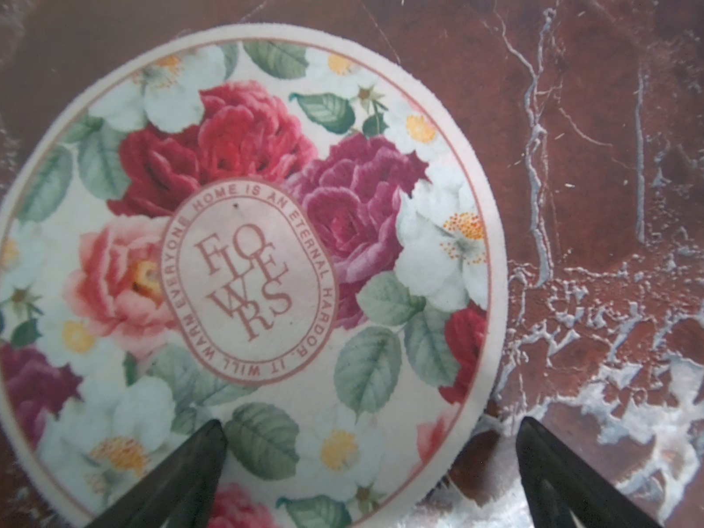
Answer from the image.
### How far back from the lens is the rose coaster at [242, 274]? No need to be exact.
0.11 m

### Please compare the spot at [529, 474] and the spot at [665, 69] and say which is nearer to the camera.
the spot at [529, 474]

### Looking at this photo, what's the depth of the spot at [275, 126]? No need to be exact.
0.11 m

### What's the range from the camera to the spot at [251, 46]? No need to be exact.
0.12 m

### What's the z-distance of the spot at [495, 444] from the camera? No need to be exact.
0.10 m

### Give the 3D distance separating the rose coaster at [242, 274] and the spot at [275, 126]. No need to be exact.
0.05 m

